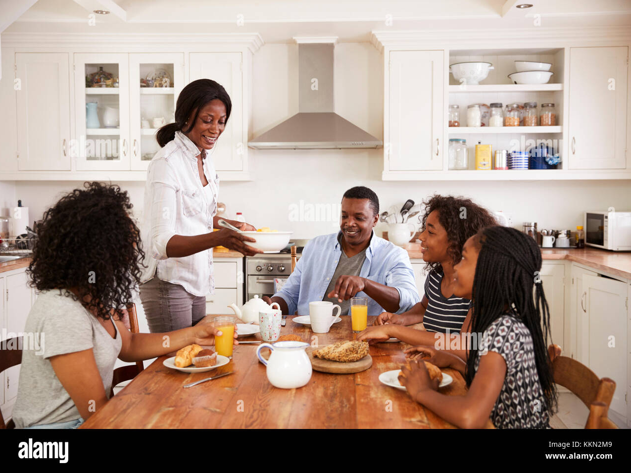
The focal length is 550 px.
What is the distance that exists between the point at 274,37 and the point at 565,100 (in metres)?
2.07

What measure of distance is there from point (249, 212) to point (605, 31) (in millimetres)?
2765

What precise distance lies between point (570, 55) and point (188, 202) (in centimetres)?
295

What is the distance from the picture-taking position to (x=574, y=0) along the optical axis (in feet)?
11.3

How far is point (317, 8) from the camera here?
3615 millimetres

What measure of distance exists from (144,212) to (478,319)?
4.39 ft

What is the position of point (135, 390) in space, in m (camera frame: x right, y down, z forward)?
(-0.42, 0.36, 1.30)

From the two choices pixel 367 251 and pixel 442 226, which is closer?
pixel 442 226

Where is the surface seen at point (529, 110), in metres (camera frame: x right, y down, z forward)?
(1.51, -0.89, 3.90)

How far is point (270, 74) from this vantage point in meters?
4.17

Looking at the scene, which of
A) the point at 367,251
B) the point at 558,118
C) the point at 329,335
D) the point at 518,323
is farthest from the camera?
the point at 558,118

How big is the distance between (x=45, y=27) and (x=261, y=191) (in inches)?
72.4

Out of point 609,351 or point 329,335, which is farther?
point 609,351

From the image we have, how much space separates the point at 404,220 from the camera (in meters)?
4.02

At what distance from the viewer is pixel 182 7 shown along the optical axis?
143 inches

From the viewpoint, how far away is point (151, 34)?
12.6ft

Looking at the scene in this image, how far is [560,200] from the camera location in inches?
161

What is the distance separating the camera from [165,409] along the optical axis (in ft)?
3.85

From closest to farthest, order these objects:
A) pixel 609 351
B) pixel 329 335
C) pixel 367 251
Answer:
pixel 329 335, pixel 367 251, pixel 609 351

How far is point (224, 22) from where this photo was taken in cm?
362

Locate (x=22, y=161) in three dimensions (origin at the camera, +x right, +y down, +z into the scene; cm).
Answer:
(-208, -54, 393)

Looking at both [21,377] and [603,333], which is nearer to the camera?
[21,377]

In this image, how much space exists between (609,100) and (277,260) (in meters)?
2.47
